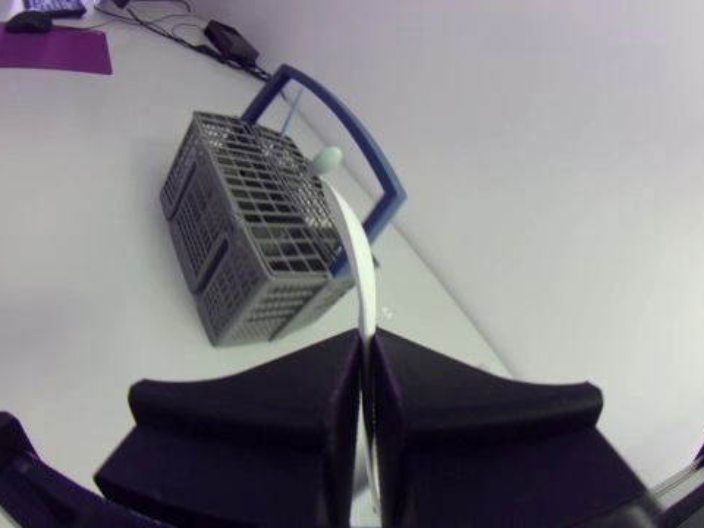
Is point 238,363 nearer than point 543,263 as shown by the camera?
Yes

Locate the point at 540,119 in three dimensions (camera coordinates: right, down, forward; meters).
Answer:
(0.392, -0.300, 0.569)

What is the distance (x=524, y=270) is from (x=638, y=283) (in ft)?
0.888

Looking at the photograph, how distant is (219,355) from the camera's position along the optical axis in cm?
29.0

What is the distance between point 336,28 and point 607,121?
75.2cm

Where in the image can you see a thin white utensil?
(364, 282)

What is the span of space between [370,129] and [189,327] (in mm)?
667

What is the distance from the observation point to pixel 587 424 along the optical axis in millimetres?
38

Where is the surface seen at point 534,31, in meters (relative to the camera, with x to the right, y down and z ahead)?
(0.399, -0.512, 0.522)

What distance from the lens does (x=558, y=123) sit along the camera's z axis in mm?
551

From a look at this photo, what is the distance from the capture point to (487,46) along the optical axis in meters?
0.590

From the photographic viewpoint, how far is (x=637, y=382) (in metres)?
0.520

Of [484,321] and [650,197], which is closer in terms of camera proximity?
[650,197]

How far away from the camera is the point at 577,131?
53.1 centimetres

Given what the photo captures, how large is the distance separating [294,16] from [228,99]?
0.477 m

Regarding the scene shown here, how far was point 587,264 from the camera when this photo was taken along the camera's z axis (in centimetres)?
56.8

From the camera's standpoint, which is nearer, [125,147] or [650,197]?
[125,147]

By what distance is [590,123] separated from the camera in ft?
1.676
